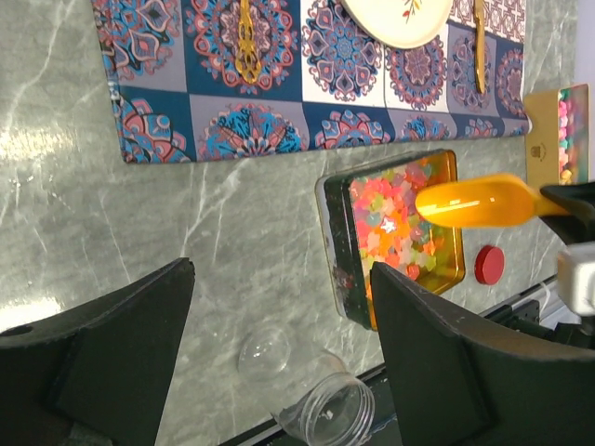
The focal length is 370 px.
Q1. When you look at this photo, can you tell me which of the two, the gold box at x=558, y=130 or point x=287, y=267, is positioned farther away from the camera that took it?
a) the gold box at x=558, y=130
b) point x=287, y=267
A1. a)

Q2. Point x=482, y=337 or point x=110, y=20, farther from camera?
a) point x=482, y=337
b) point x=110, y=20
A2. b)

Q3. If I'm looking through this camera, how far away is point x=112, y=266?
a) 235.3 cm
b) 59.0 cm
c) 117.8 cm
d) 29.5 cm
A3. d)

Q4. Can you tell how far point x=287, y=336 is from the camera?
a) 19.5 cm
b) 39.6 cm
A4. b)

